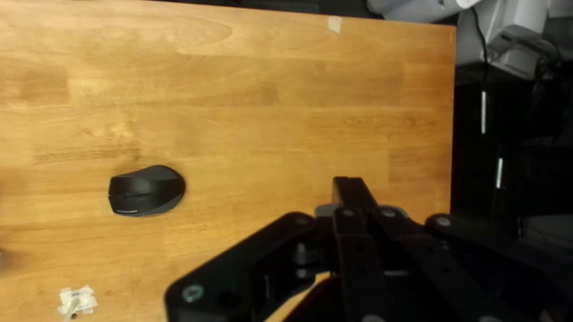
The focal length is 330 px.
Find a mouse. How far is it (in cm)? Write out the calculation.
Location: (145, 191)
Endpoints: (141, 169), (153, 214)
Span in pixels = sqrt((153 - 141)**2 + (214 - 169)**2) = 47 px
Real span ~ 6.5 cm
Distance from the camera = focal length * real span / span in pixels = 330 * 6.5 / 47 = 45.6 cm
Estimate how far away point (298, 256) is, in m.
0.118
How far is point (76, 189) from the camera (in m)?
0.461
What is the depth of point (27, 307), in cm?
45.8
